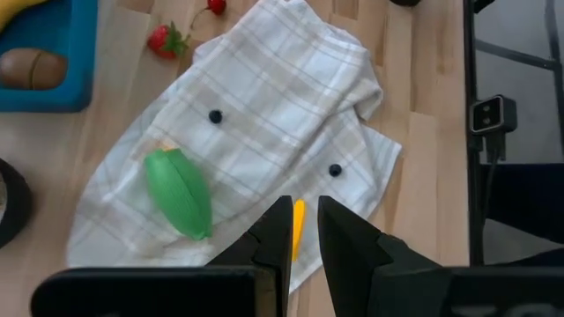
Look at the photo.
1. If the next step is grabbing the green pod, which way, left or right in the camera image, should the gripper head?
Left.
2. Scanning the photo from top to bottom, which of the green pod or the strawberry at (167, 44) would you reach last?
The green pod.
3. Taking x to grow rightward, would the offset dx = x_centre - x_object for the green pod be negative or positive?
Positive.
